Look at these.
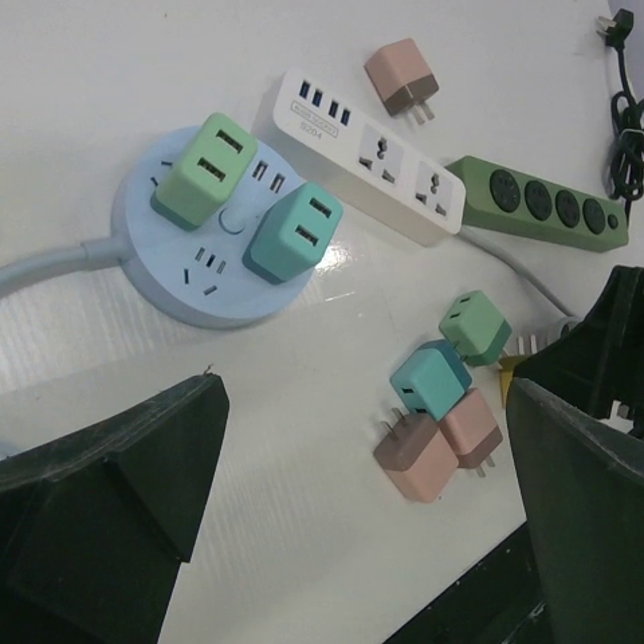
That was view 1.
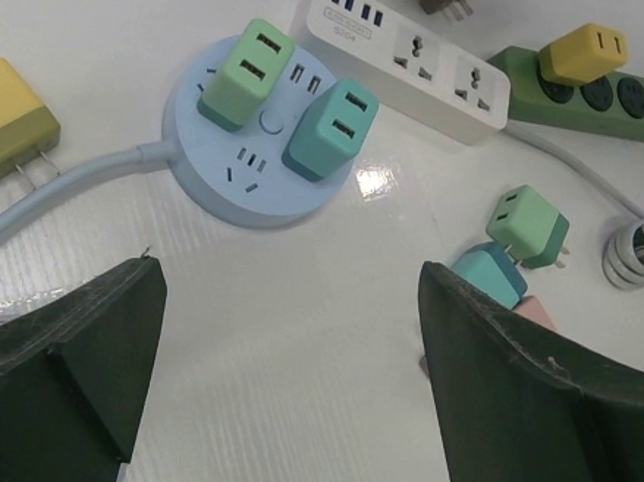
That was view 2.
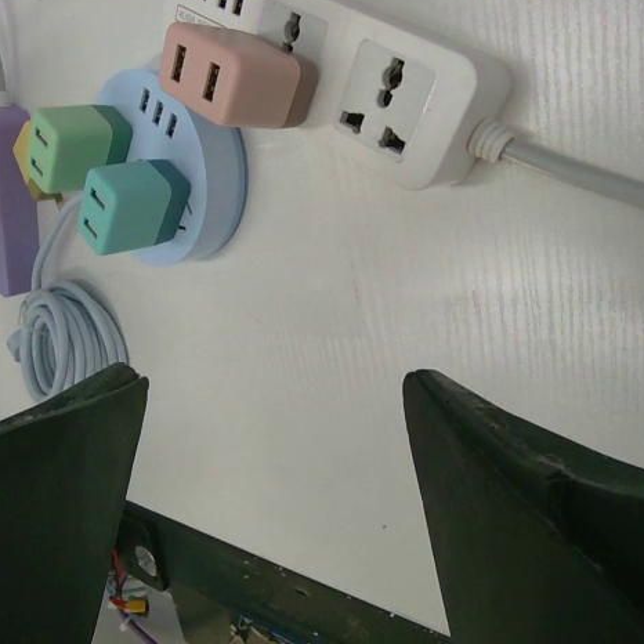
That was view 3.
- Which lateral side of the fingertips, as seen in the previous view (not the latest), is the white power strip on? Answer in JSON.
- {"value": "right"}
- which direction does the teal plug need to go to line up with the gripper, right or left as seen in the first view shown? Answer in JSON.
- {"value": "right"}
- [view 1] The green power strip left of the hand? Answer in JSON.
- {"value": false}
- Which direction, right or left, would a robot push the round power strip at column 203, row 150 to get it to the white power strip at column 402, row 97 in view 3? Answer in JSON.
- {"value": "right"}
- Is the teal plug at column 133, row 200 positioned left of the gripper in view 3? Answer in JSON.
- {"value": true}
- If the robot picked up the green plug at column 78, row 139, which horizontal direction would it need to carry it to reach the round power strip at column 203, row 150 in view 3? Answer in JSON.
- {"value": "right"}
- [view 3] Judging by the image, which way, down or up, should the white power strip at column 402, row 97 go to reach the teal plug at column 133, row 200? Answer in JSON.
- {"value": "down"}
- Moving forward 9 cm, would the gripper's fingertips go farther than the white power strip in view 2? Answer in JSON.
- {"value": false}
